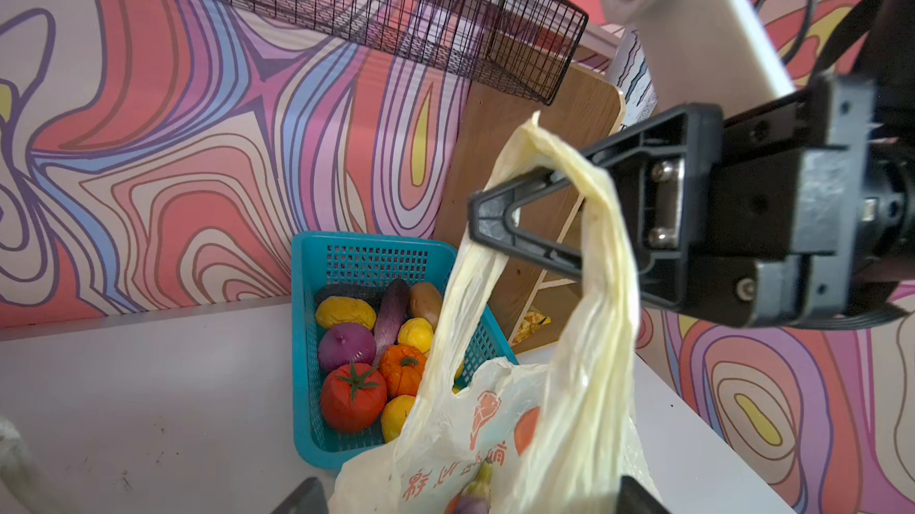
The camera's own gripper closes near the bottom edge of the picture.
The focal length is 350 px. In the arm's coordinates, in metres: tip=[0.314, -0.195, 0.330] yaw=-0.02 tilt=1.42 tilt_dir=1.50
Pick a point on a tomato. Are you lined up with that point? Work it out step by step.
Tomato: at (352, 395)
Going straight down, the gripper lands: below the image
Offset right in the image ≈ -0.055 m
Offset up in the image ≈ 0.219 m
Image right, in the arm's axes = (cos(yaw), sin(yaw)) = (cos(-0.02), sin(-0.02)) = (1.000, -0.020)
Image up, in the arm's axes = (-sin(yaw), cos(yaw)) = (0.020, 1.000)
Move = offset right · image right + offset up · image up = -0.055 · (1.000, -0.020) + 0.219 · (0.020, 1.000) = (-0.051, 0.220) m
New position = tip + move = (0.314, -0.195) + (-0.051, 0.220) = (0.263, 0.025) m
Distance to move = √((-0.051)² + 0.220²) = 0.226 m
Lined up (within 0.02 m)? 0.226 ≥ 0.02, so no
